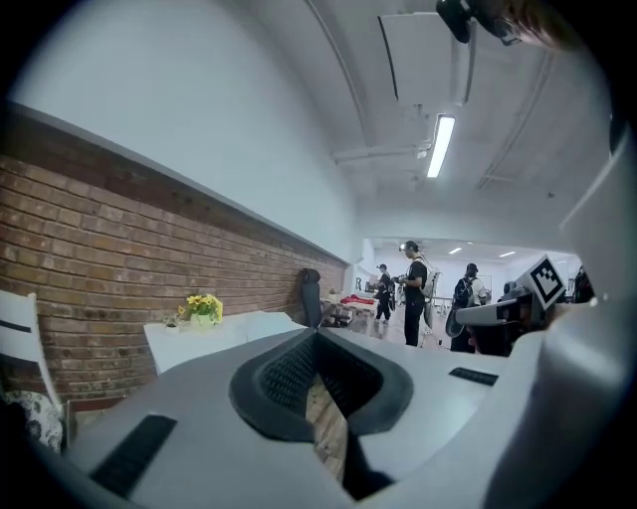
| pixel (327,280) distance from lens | 2.40 m |
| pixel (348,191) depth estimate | 2.72 m |
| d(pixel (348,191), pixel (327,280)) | 1.73 m |
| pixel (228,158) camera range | 0.64 m |
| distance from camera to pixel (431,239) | 2.65 m |
